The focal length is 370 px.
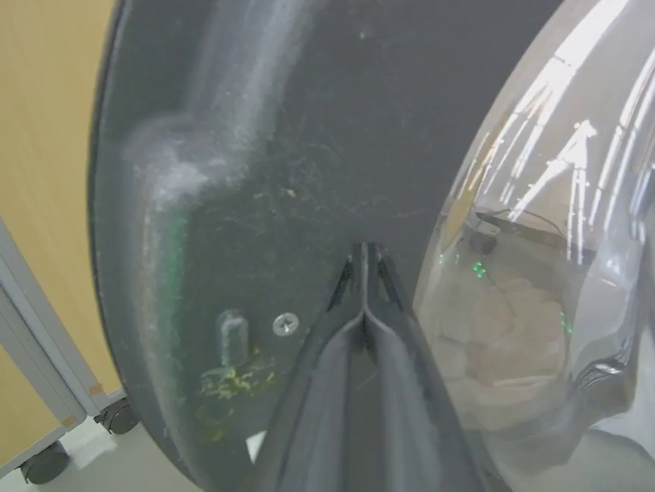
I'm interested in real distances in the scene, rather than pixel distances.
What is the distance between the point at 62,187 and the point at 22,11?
0.182 meters

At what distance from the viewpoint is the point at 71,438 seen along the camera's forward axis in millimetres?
621

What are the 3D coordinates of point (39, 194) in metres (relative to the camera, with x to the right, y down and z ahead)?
(-0.324, -0.059, 0.442)

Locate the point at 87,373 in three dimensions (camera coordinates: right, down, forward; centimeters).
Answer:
(-34.6, 18.4, 57.0)

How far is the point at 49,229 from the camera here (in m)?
0.463

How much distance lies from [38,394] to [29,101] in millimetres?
383

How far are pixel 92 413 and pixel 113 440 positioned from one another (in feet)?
0.190

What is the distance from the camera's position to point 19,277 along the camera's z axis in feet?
1.544

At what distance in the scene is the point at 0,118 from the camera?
15.43 inches

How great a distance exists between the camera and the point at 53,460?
570 mm

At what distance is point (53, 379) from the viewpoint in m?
0.541

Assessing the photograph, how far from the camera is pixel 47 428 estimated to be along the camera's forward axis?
0.557 m

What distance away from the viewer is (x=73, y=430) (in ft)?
2.083

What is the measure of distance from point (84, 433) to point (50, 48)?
1.848 ft

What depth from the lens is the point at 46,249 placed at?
471mm

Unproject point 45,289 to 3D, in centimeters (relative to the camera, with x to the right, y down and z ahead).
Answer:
(-35.0, 5.4, 49.2)
